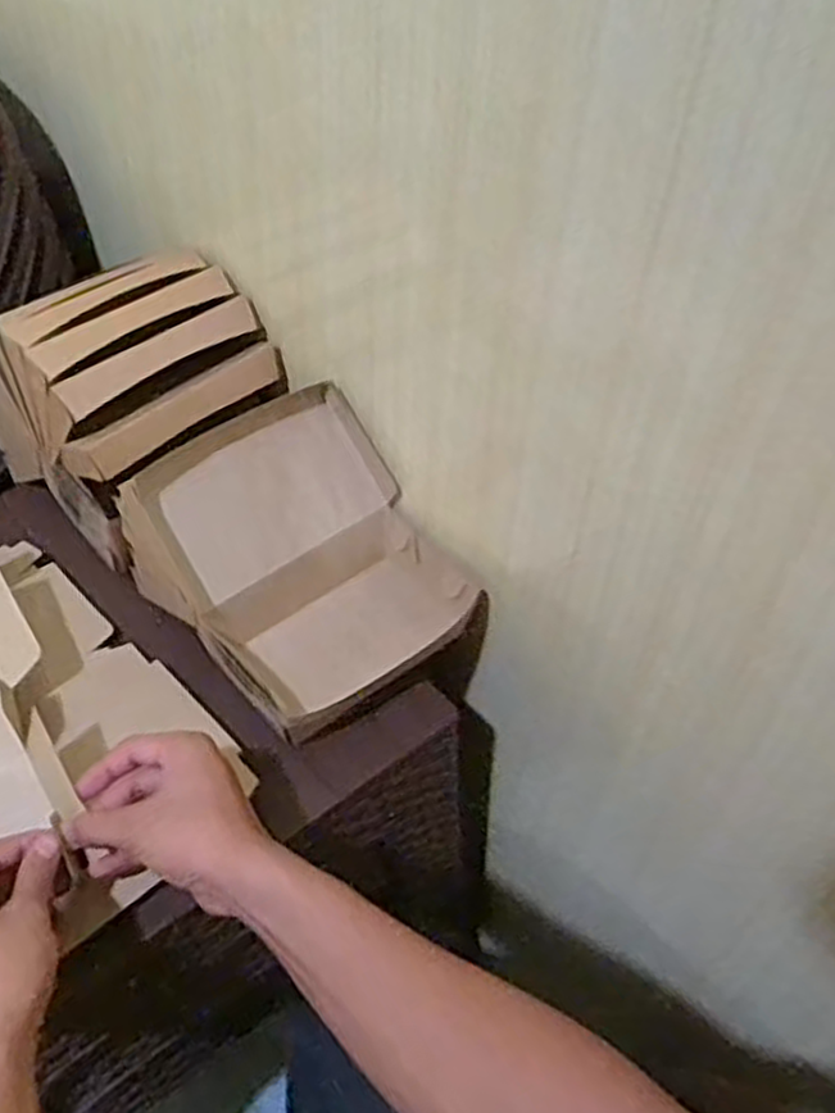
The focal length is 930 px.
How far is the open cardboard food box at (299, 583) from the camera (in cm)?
69.6
